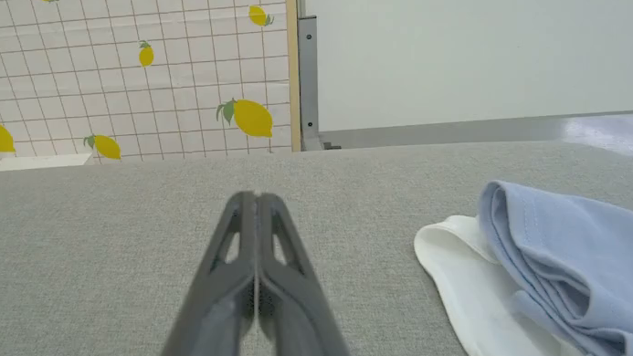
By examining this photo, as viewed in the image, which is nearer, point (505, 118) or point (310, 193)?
point (310, 193)

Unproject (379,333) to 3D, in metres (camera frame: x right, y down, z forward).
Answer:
(0.034, 0.085, 0.259)

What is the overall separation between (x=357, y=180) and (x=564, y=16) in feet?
3.059

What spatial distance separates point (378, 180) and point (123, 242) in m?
0.221

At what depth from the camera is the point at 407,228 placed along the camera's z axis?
13.62 inches

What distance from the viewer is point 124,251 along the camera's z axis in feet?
1.017

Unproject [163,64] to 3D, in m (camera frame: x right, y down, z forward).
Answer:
(-0.308, -0.231, 0.875)

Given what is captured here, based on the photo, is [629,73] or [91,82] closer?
[91,82]

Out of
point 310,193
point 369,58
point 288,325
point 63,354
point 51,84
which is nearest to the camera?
point 288,325

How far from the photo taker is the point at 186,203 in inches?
14.57

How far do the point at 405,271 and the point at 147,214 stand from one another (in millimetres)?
201

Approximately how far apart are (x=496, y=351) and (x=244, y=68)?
0.759 metres

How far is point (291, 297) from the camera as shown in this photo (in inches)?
3.07

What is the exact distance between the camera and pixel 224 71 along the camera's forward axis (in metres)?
0.899

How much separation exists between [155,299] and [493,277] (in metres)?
0.209

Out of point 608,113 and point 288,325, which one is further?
point 608,113

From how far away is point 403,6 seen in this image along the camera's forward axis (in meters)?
1.034

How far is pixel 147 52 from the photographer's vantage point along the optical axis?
0.860m

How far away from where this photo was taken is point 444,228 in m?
0.311

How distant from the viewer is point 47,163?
0.916 metres

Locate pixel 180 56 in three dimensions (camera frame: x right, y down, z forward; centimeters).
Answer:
(-27.0, -24.6, 87.2)

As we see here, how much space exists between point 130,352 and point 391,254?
0.579 feet

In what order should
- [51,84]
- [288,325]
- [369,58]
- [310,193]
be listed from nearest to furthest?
[288,325] → [310,193] → [51,84] → [369,58]
